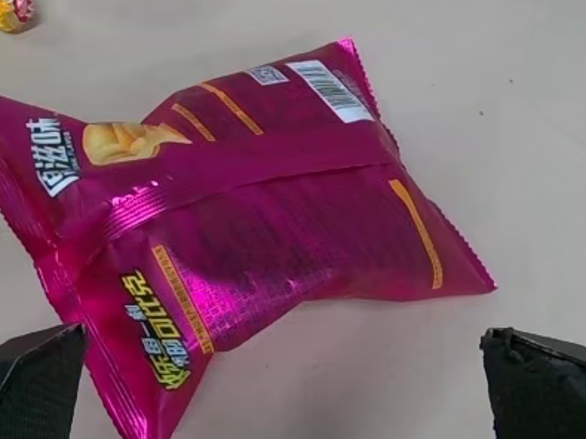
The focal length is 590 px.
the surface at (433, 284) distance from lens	8 inches
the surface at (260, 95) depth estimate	9 inches
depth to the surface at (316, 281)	7 inches
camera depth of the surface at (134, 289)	6 inches
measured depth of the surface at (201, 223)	7 inches
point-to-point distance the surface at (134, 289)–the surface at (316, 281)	2 inches
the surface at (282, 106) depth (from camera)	9 inches
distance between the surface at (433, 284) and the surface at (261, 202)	3 inches
